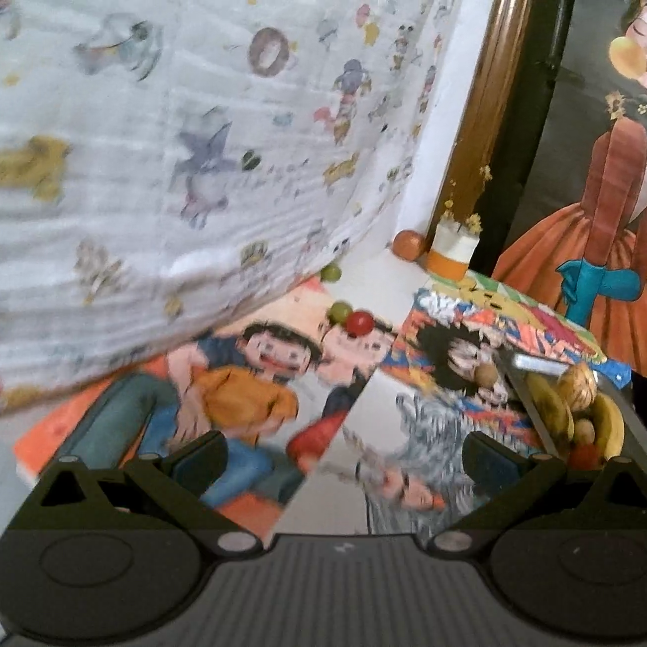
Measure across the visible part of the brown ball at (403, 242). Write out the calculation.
True size ≈ 6.1 cm
Edges: (393, 239), (422, 250)
Size in pixels = √((422 − 393)² + (250 − 239)²) = 31 px
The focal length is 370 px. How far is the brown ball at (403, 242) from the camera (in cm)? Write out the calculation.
Depth = focal length × true size ÷ size in pixels = 370 × 6.1 ÷ 31 = 72.8 cm
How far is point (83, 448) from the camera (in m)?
0.17
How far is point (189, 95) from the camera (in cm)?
14.7
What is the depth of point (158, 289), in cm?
19.7
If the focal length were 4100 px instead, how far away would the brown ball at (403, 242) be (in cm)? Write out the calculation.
Depth = focal length × true size ÷ size in pixels = 4100 × 6.1 ÷ 31 = 806.8 cm
